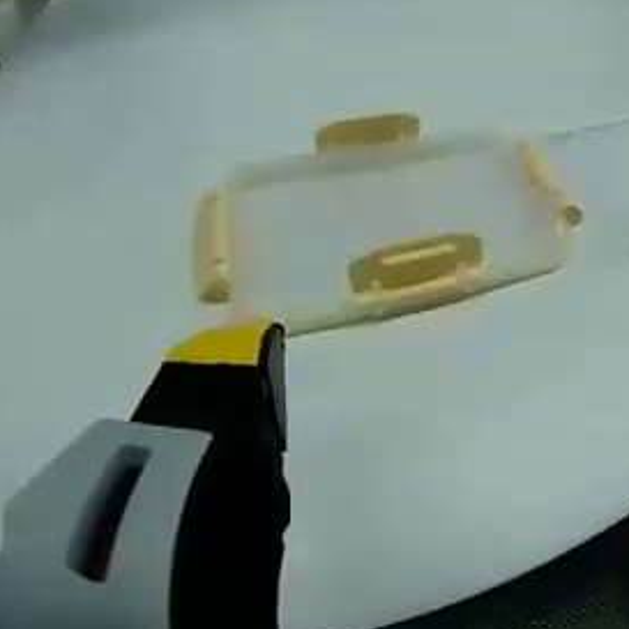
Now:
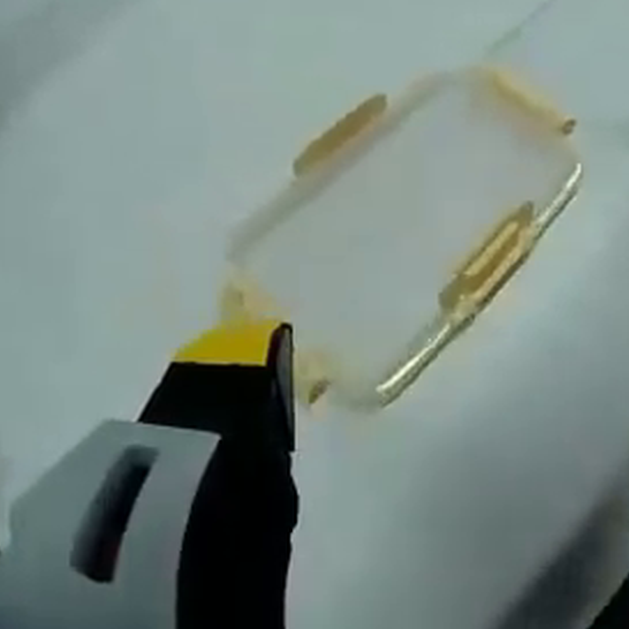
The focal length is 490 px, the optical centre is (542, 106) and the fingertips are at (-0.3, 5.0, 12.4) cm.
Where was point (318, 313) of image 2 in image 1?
[263, 250]
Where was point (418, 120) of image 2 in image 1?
[446, 162]
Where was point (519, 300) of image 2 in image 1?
[443, 324]
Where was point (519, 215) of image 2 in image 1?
[460, 240]
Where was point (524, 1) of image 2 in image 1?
[599, 114]
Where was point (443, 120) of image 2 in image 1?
[466, 170]
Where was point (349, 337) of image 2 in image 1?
[269, 279]
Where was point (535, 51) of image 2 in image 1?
[576, 154]
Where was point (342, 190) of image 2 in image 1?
[349, 182]
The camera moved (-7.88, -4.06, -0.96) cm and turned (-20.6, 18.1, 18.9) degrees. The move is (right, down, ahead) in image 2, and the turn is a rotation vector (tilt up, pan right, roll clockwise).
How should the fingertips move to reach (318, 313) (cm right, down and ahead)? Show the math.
In image 1: (263, 250)
Lens distortion: large, but it mostly cancels out here
With the camera's turn undone = (263, 250) rotated by (20.6, -18.1, -18.9) degrees = (94, 208)
Disparity in x = 94 - 318 = -224 px
Pixels from centre = 94 - 542 = -448 px
Depth = (focal length * move right - pixels from centre * move ahead) / disparity = (490 * (-7.88) - (-448) * (-0.96)) / (-224) = (-3861.2 - 430.08) / (-224) = -4291.28 / (-224) = 19.2 cm
Right of the camera ~ -10.2 cm
Down from the camera ~ 9.4 cm
From the fingertips = (right, down, depth) - fingertips = (-10.2, 9.4, 19.2) - (-0.3, 5.0, 12.4) = (-9.9, 4.4, 6.8) cm
Would the fingertips close on that exact spot? no
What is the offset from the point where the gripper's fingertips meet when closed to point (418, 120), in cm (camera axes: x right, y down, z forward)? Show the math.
In image 1: (446, 162)
Lens distortion: small
With the camera's turn undone = (446, 162) rotated by (20.6, -18.1, -18.9) degrees = (264, 42)
Disparity in x = 264 - 418 = -154 px
Pixels from centre = 264 - 542 = -278 px
Depth = (focal length * move right - pixels from centre * move ahead) / disparity = (490 * (-7.88) - (-278) * (-0.96)) / (-154) = (-3861.2 - 266.88) / (-154) = -4128.08 / (-154) = 26.8 cm
Right of the camera ~ -7.0 cm
Down from the camera ~ 0.8 cm
From the fingertips = (right, down, depth) - fingertips = (-7.0, 0.8, 26.8) - (-0.3, 5.0, 12.4) = (-6.7, -4.2, 14.4) cm
Would the fingertips close on that exact spot? no
